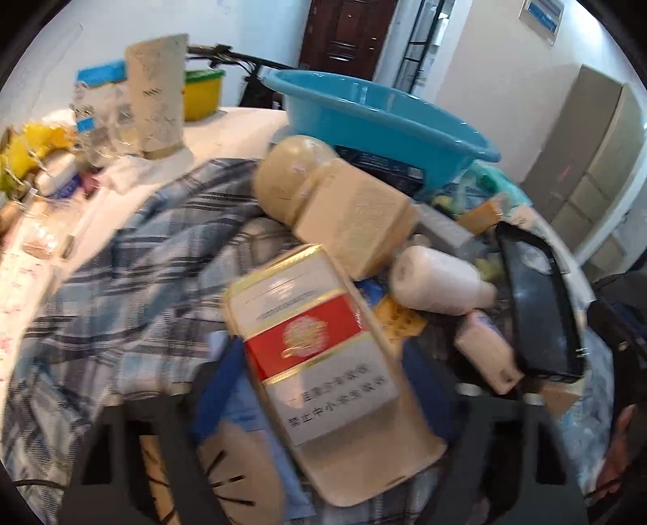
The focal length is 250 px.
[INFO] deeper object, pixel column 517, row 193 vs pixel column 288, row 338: pixel column 517, row 193
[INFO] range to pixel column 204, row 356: 0.12 m
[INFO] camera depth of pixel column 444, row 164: 0.22 m
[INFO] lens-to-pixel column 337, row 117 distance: 0.20 m
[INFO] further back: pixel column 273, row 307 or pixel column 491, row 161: pixel column 491, row 161
